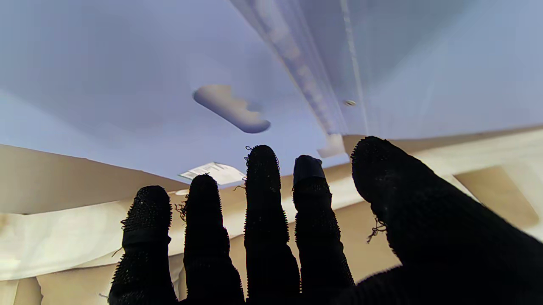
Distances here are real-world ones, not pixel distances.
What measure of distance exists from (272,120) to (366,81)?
10.1 centimetres

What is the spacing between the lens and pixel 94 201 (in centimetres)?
45.9

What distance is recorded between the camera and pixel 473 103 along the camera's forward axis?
0.29 metres

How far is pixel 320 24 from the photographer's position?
0.15 meters

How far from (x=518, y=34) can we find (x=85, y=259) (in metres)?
0.76

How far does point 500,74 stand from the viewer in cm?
23.7

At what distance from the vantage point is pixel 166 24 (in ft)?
0.44

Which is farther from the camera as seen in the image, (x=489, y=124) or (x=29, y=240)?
(x=29, y=240)

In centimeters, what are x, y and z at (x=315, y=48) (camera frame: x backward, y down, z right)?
(-17.0, -7.7, 3.5)

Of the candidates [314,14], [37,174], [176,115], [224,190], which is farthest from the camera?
[224,190]

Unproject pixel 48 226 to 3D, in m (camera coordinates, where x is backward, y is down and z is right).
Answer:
(-0.526, 0.172, -0.506)

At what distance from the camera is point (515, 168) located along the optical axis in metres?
0.44

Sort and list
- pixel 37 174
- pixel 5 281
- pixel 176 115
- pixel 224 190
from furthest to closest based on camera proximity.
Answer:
pixel 5 281
pixel 224 190
pixel 37 174
pixel 176 115

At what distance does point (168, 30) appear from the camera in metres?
0.14

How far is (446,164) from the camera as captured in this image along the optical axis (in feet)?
1.48

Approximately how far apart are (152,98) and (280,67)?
10.8cm

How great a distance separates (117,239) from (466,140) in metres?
0.75

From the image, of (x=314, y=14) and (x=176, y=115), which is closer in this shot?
(x=314, y=14)

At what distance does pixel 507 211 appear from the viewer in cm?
40.6

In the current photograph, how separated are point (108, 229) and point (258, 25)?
574 millimetres

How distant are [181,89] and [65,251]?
572 millimetres

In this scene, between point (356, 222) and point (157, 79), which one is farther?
point (356, 222)

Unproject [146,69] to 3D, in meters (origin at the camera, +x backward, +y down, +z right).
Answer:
(-0.162, -0.058, -0.085)
